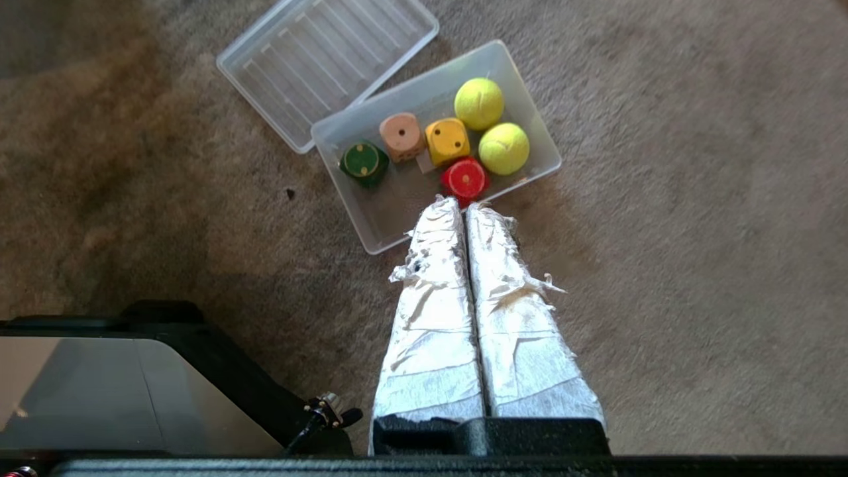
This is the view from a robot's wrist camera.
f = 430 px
Camera-to-red die at (x=464, y=179) range? No need to be exact.
546 mm

How distant is the red die at (x=464, y=179) from the yellow die at (x=447, y=140)? No need to be exact.
54 mm

Let's figure out how wide the green die at (x=362, y=160) is. No need to be exact.
58 mm

how far away is the tan die at (x=400, y=134) from the green die at (x=362, y=160)
No need to be exact.
60 mm

